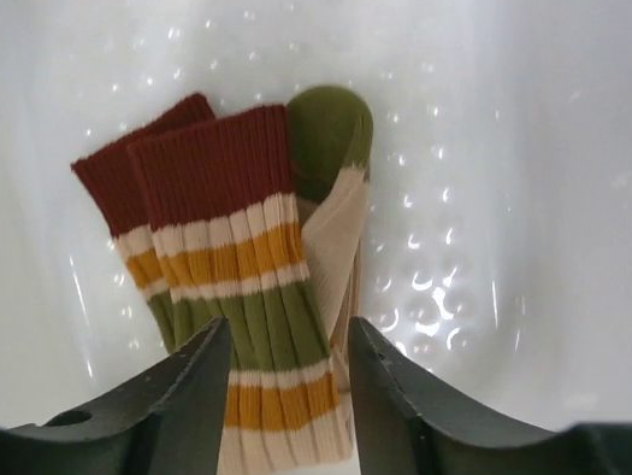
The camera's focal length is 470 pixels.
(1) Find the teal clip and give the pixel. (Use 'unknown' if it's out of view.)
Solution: unknown
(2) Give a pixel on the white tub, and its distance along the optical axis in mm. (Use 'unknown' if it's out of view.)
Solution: [542, 148], 199 millimeters
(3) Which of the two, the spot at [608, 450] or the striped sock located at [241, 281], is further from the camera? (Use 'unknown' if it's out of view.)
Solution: the striped sock located at [241, 281]
